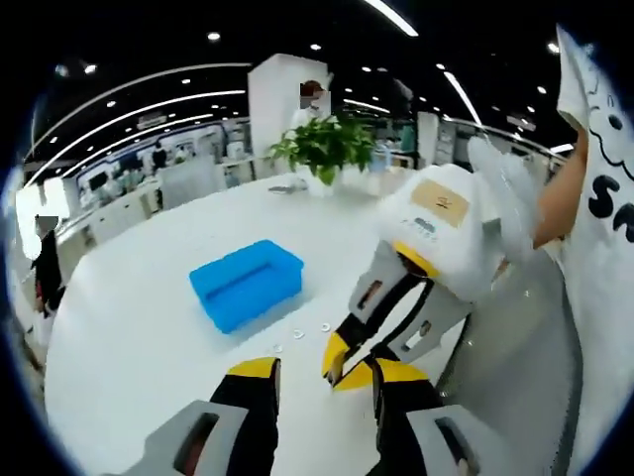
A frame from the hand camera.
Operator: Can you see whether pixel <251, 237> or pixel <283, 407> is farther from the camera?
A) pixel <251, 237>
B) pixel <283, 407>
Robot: A)
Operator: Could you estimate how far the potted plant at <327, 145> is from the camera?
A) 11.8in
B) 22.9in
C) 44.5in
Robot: B)
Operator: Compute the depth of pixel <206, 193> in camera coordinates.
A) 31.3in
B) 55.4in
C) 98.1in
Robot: B)
